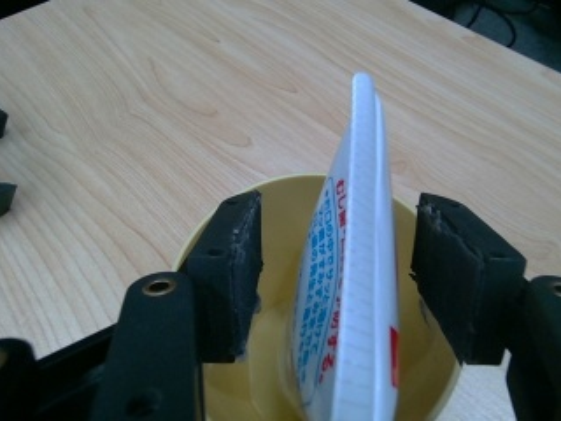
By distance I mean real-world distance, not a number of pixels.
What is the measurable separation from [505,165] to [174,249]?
22.6cm

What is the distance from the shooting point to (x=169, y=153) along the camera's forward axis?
10.85 inches

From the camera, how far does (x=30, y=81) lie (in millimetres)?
330

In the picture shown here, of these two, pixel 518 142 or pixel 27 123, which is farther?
pixel 27 123

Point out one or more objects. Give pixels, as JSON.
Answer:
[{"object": "flat white printed tube", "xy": [355, 264]}]

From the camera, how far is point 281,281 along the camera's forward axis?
18.1cm

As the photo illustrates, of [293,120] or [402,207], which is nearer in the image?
[402,207]

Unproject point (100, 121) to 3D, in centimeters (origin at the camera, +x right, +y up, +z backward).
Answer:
(-13.5, 6.7, -29.8)

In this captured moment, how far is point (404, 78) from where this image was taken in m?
0.307

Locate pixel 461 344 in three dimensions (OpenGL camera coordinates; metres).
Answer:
(0.038, -0.028, -0.076)

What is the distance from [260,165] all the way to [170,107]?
93 mm

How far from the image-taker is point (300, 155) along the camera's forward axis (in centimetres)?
26.8

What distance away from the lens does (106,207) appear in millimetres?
254

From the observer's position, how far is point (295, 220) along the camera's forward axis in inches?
5.58

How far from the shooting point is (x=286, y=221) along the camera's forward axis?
0.142 m

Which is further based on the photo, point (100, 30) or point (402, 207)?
point (100, 30)

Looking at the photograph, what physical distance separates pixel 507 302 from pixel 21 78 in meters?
0.390

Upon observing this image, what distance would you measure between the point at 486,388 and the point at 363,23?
31.5 centimetres
